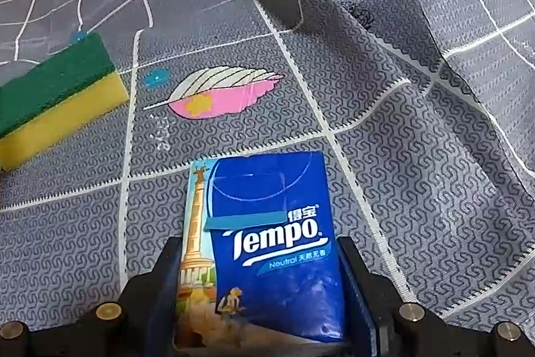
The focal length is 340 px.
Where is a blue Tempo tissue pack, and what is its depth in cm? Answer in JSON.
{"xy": [259, 281], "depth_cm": 9.4}
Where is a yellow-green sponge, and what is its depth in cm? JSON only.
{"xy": [36, 109], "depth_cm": 17.4}
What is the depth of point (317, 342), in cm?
8.1
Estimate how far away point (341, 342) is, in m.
0.08
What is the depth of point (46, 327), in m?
0.11
